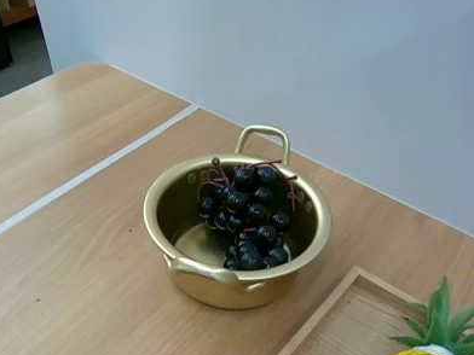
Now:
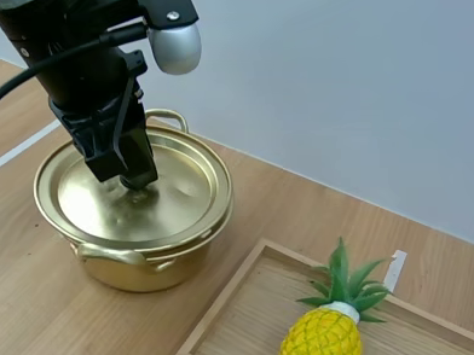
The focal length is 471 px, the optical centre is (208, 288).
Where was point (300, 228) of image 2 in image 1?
[396, 259]
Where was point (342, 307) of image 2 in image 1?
[440, 351]
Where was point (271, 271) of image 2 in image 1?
[362, 302]
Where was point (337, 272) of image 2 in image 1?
[438, 313]
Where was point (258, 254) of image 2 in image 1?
[350, 282]
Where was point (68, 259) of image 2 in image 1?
[156, 267]
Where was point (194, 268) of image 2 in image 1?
[282, 291]
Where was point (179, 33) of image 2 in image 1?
moved
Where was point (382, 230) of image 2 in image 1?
out of view
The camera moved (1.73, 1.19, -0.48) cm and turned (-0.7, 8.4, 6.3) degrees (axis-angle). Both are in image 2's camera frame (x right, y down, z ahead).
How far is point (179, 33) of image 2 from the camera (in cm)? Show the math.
Same point in image 1: it moved, so can't triangulate
Estimated depth: about 28.1 cm
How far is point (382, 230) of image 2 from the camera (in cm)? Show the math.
Same point in image 1: out of view, so can't triangulate
Estimated depth: about 51.8 cm
